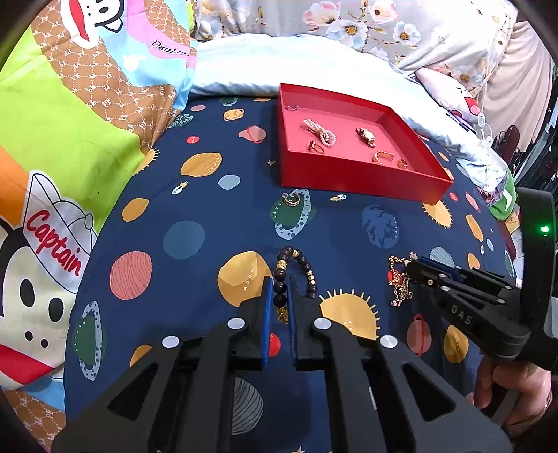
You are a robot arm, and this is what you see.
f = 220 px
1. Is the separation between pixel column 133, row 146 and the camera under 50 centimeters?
Yes.
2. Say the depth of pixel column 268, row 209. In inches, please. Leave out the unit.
8.6
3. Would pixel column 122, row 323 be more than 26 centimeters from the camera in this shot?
No.
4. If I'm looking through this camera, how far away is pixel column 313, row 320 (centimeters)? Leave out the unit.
7.9
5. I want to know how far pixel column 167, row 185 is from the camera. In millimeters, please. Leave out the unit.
222
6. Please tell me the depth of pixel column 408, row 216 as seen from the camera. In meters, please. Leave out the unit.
0.243
